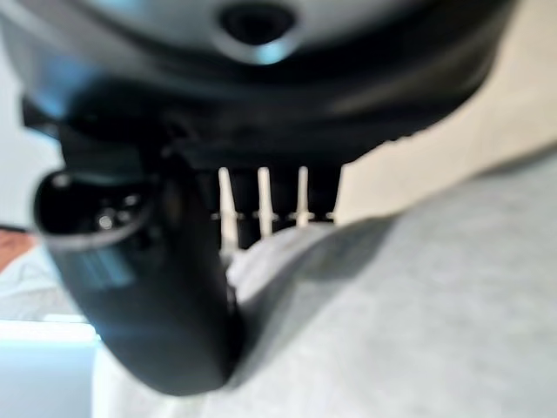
The scene depth at the spot at (108, 324) is 66 millimetres.
Out of the spot at (326, 307) and the spot at (533, 362), closest to the camera is the spot at (533, 362).
A straight line from the spot at (341, 287) to the spot at (533, 362) would be 40 millimetres long.
From the spot at (326, 307) to the spot at (108, 324) it is 57 millimetres.
